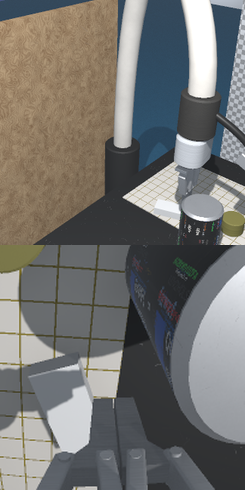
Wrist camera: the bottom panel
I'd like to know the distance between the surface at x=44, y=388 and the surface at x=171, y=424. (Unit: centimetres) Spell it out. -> Ten centimetres.
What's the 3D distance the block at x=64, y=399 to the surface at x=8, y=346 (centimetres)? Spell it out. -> Five centimetres.
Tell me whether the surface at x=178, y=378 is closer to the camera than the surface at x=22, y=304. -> Yes.
